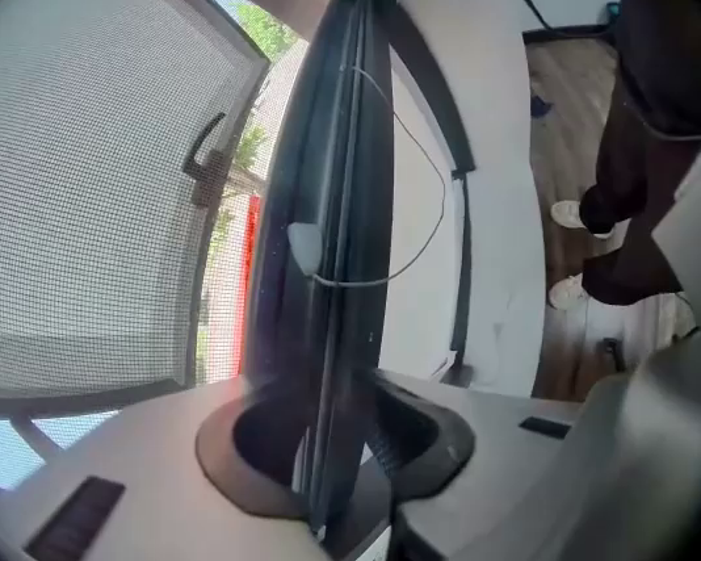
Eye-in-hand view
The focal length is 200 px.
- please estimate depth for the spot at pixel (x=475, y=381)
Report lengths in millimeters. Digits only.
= 739
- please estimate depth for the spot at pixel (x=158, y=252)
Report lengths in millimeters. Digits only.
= 237
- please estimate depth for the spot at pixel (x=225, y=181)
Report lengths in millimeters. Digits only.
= 296
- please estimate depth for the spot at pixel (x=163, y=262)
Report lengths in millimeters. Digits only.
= 248
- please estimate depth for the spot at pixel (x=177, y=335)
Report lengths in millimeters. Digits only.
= 273
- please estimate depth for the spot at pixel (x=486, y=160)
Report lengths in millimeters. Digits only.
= 765
